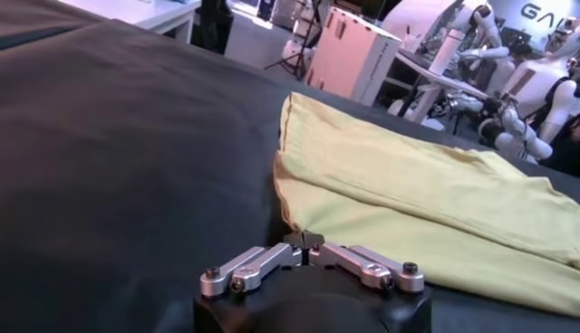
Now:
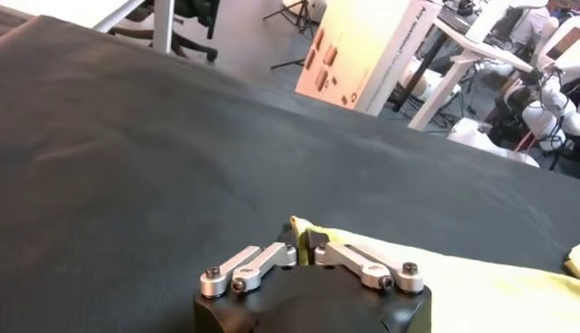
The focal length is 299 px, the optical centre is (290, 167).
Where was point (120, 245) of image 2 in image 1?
[165, 103]
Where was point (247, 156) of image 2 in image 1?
[237, 90]
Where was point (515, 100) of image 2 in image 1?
[487, 132]
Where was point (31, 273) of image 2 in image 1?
[124, 101]
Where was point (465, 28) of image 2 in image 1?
[428, 65]
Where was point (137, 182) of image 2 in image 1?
[173, 86]
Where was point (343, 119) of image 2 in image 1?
[305, 88]
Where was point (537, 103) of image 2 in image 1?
[506, 133]
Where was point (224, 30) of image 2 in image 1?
hidden
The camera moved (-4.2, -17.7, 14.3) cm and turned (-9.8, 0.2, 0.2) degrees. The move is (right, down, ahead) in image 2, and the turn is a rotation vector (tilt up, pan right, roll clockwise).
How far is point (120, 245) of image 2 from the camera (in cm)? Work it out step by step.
Match in image 1: (165, 103)
Lens distortion: small
Without the rotation = (165, 103) rotated by (9.8, -0.2, -0.2) degrees = (157, 47)
Shift in y = 47 - 245 = -198 px
Pixels from centre = 47 - 167 = -120 px
Depth = (focal length × move down - pixels from centre × move ahead) / shift = (299 × (-17.7) - (-120) × 14.3) / (-198) = (-5292.3 - (-1716)) / (-198) = -3576.3 / (-198) = 18.1 cm
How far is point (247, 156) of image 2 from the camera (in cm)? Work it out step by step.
Match in image 1: (237, 90)
Lens distortion: small
Without the rotation = (237, 90) rotated by (9.8, -0.2, -0.2) degrees = (232, 32)
Shift in y = 32 - 156 = -124 px
Pixels from centre = 32 - 167 = -135 px
Depth = (focal length × move down - pixels from centre × move ahead) / shift = (299 × (-17.7) - (-135) × 14.3) / (-124) = (-5292.3 - (-1930.5)) / (-124) = -3361.8 / (-124) = 27.1 cm
